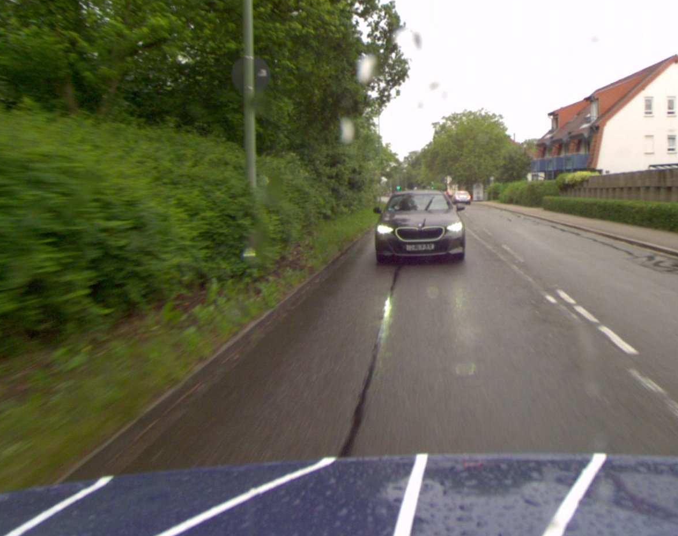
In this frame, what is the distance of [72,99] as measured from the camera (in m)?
11.3

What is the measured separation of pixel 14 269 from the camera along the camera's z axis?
4.18 m

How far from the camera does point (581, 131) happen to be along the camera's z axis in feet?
124

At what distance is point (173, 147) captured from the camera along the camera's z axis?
34.3ft

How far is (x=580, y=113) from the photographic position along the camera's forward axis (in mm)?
44593

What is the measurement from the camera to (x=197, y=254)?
7.60 meters

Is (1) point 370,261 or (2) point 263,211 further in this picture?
(1) point 370,261

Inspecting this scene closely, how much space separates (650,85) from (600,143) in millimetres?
5766

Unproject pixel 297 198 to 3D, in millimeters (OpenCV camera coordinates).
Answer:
(-821, -1577, 11847)

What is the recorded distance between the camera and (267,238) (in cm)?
828

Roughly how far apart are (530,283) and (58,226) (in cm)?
674

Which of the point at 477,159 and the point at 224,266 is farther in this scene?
the point at 477,159

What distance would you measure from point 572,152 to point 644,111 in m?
7.06

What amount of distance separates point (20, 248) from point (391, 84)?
1705 centimetres

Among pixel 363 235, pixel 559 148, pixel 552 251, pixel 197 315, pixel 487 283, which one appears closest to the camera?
pixel 197 315

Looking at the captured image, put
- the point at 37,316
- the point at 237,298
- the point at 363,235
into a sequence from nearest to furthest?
the point at 37,316 < the point at 237,298 < the point at 363,235

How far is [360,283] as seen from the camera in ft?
31.2

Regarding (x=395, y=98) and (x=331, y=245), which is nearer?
(x=331, y=245)

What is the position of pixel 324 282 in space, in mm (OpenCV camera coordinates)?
(-176, 230, 9971)

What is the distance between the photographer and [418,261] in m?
11.8

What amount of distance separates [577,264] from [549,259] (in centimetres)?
72

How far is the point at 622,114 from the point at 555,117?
43.0 ft

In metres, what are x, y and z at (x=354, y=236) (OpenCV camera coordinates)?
(0.58, -0.98, 16.11)
